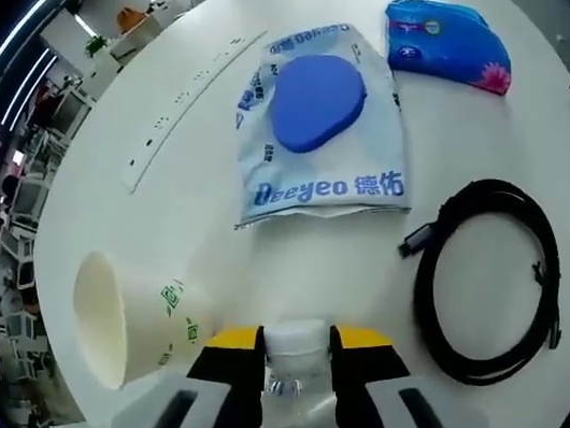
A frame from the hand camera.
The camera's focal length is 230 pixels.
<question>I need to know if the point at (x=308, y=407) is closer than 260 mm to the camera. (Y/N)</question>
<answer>Y</answer>
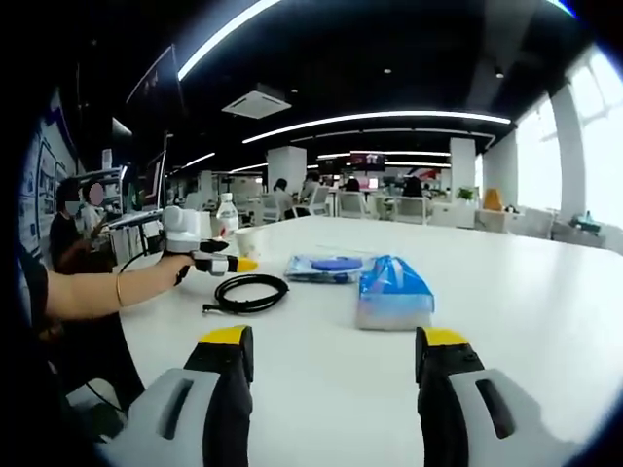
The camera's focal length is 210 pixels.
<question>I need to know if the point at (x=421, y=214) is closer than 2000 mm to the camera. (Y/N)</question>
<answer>N</answer>
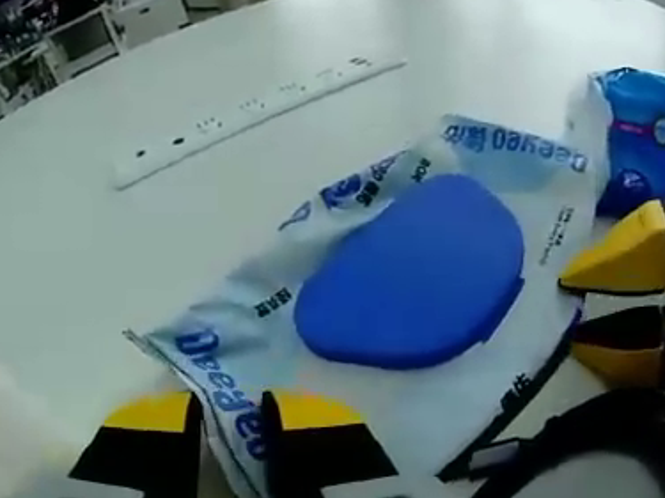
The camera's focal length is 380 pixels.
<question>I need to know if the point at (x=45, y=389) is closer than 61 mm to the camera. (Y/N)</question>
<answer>N</answer>
